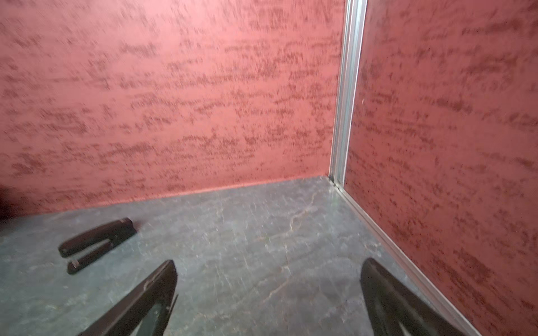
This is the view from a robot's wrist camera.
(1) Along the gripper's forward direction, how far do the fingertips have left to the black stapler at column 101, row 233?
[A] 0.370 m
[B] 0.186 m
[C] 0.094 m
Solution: B
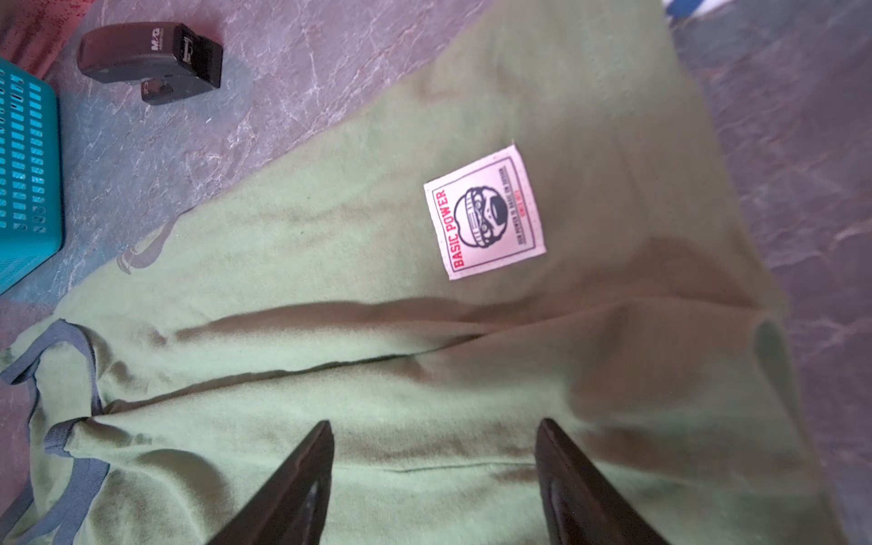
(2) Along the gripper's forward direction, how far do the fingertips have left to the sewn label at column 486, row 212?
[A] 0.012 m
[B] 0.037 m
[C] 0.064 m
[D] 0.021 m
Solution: C
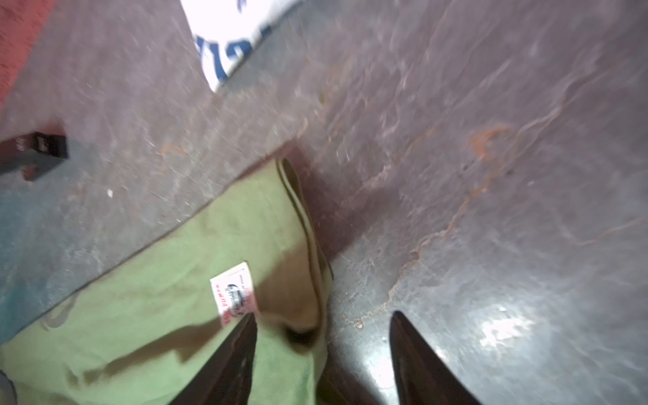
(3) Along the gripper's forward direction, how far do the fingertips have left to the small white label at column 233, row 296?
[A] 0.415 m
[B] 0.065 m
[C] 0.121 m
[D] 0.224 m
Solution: B
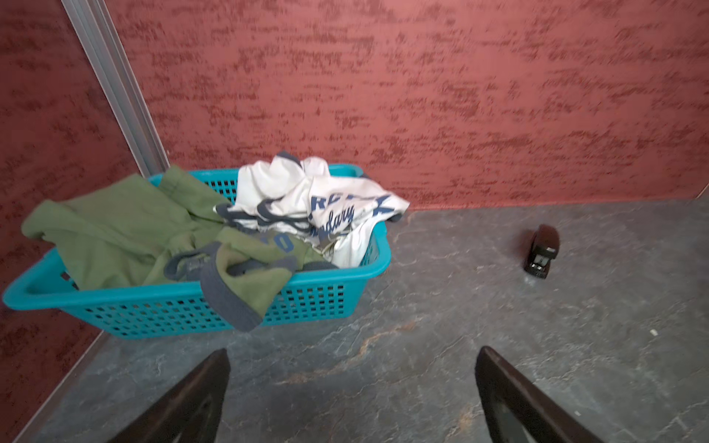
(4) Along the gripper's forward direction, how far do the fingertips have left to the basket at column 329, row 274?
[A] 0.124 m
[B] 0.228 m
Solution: A
